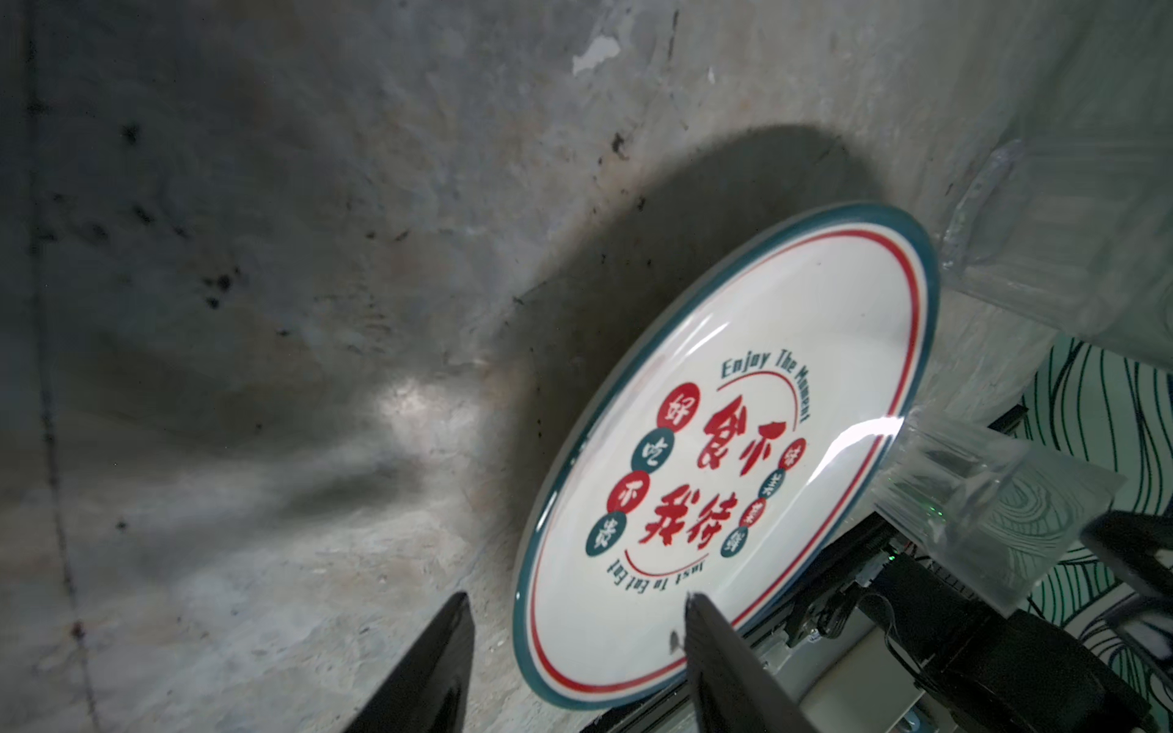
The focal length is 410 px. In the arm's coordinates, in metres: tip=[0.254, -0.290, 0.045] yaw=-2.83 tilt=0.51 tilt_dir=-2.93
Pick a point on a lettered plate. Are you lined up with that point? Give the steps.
Lettered plate: at (727, 444)
Spot straight below the gripper: (541, 556)
Offset right in the image ~ 0.086 m
Offset up in the image ~ -0.009 m, after correcting for the viewing angle (in raw pixels, the point is above the landing spot)
Image right, in the arm's axes = (cos(yaw), sin(yaw)) = (cos(-2.83), sin(-2.83)) = (-0.952, -0.307)
Image up, in the arm's axes = (-sin(yaw), cos(yaw)) = (0.307, -0.952)
Move = offset right * image right + offset up * image up = 0.086 * (-0.952, -0.307) + (-0.009) * (0.307, -0.952) = (-0.085, -0.018) m
Goal = tip + move = (0.254, -0.290) + (-0.085, -0.018) = (0.169, -0.308) m
Length of the move = sqrt((-0.085)**2 + (-0.018)**2) = 0.087 m
Lined up (within 0.02 m)? 0.087 >= 0.02, so no
